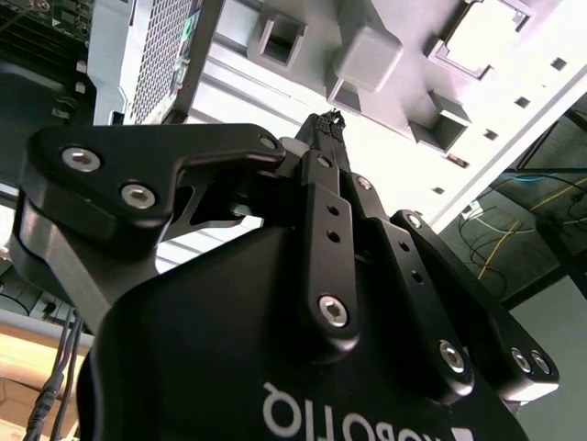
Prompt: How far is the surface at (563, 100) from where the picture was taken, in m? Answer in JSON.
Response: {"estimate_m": 0.343}

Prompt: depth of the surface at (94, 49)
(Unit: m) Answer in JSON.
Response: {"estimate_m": 0.170}

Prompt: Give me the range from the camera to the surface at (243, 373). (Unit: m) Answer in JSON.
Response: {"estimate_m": 0.061}

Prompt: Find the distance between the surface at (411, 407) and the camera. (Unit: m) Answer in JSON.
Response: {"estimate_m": 0.072}

